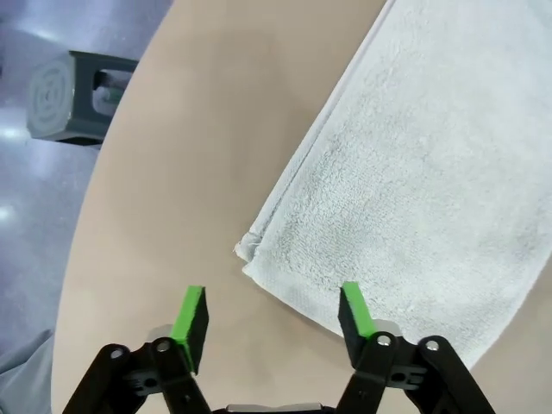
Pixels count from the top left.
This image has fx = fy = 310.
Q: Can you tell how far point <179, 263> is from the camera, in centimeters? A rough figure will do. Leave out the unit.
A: 21
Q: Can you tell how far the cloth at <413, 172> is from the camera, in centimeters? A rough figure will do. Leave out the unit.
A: 17
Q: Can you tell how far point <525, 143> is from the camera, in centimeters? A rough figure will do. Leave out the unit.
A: 15
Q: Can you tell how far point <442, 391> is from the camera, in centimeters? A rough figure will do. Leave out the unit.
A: 8
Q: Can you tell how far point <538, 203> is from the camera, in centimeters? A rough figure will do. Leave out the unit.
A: 15
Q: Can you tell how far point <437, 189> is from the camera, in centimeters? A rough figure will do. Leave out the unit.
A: 17
